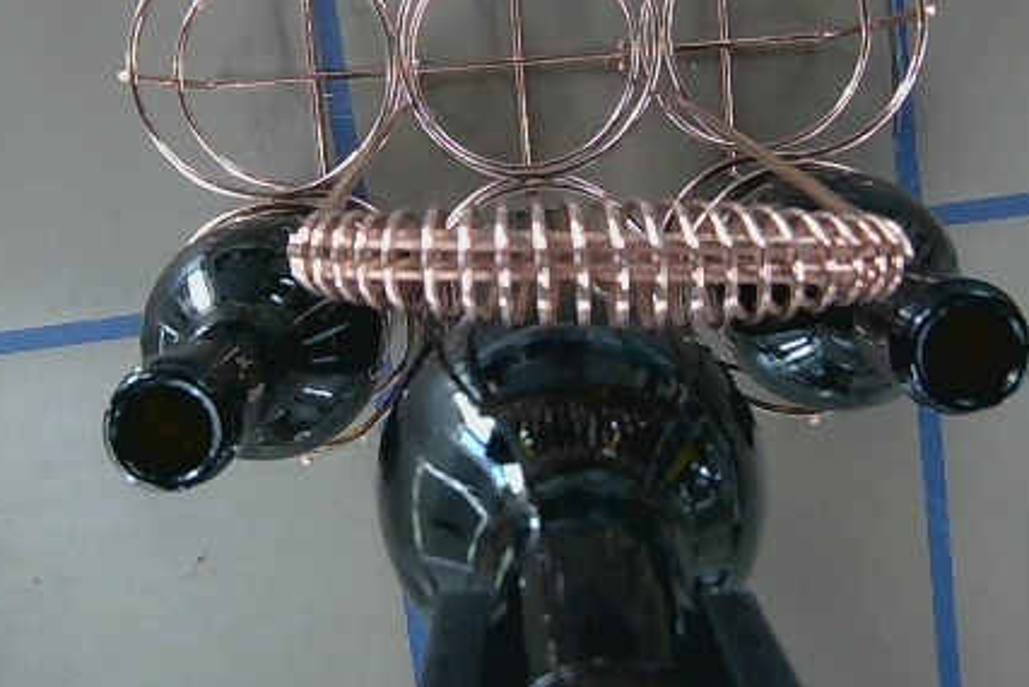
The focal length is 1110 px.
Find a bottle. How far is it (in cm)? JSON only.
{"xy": [256, 367], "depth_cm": 25.9}
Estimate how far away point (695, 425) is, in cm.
19.4
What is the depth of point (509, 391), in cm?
19.4
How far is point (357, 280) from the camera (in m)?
0.163
